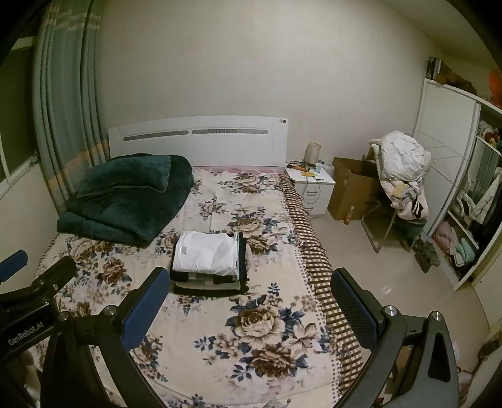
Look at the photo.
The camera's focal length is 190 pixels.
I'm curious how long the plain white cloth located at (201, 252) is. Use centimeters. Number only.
23.9

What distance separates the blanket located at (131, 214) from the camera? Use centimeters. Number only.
89.9

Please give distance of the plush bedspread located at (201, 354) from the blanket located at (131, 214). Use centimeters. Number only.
76.4

